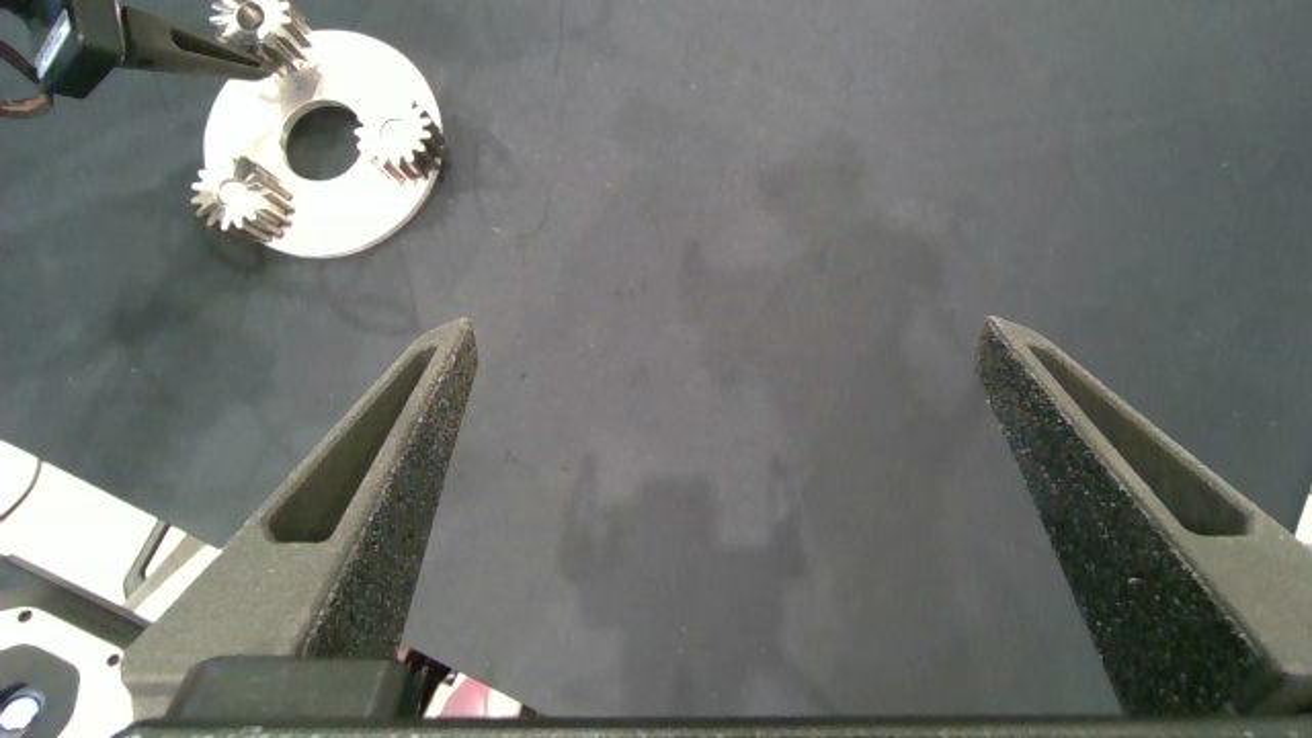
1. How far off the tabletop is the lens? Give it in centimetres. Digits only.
37.3
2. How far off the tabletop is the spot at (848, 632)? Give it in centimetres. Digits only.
0.0
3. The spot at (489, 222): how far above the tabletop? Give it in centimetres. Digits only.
0.0
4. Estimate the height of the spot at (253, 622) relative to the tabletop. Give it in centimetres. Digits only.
30.3
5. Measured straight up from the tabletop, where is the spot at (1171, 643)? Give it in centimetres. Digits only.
29.4
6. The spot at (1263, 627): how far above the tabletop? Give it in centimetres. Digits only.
30.4
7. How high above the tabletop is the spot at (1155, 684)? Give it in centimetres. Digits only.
29.1
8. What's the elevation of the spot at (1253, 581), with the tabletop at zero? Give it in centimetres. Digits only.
30.0
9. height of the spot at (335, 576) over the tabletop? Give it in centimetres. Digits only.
29.9
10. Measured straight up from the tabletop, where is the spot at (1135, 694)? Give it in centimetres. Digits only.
28.6
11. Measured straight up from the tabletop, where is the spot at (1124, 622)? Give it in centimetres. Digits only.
28.6
